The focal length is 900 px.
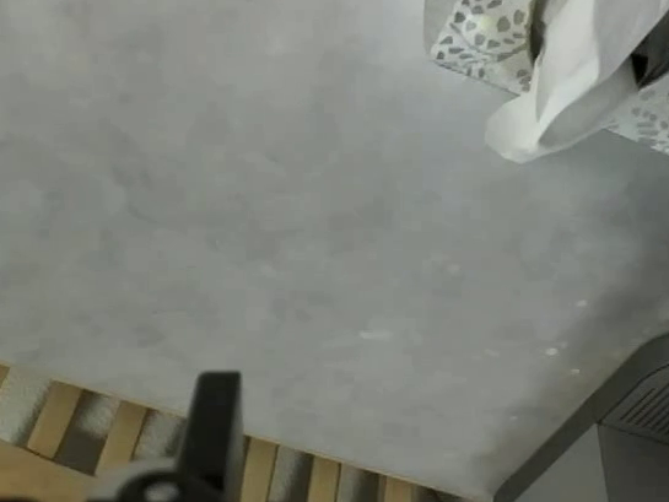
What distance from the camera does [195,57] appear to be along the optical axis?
1.740 feet

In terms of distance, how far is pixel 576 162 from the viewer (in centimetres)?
55.3

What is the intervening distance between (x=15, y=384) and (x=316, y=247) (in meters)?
0.340

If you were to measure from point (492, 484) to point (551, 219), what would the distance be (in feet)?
1.025

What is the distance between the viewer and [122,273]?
660 millimetres

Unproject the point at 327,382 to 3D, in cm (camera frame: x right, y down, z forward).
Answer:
(-0.6, 10.7, 72.3)

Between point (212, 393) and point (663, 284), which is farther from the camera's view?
point (663, 284)

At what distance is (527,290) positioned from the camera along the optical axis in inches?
24.79

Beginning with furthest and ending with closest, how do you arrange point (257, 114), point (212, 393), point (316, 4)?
point (257, 114) > point (316, 4) > point (212, 393)

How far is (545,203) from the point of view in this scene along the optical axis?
0.576 metres

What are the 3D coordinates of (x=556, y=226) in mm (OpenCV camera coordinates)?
(144, -16, 587)

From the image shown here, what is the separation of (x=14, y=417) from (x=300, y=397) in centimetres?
25.6

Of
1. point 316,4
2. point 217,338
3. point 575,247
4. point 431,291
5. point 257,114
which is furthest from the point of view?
point 217,338

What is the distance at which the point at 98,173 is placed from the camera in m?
0.597

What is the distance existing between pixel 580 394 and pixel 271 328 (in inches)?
9.68

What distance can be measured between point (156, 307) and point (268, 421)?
157 mm

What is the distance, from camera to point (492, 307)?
644mm

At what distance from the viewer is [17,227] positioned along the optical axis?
2.101 feet

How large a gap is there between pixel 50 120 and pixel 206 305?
179mm

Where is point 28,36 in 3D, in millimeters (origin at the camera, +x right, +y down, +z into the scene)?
(-179, -125, 534)

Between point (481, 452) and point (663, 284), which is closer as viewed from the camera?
point (663, 284)

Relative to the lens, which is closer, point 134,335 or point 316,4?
point 316,4

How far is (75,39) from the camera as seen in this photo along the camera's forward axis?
20.93 inches
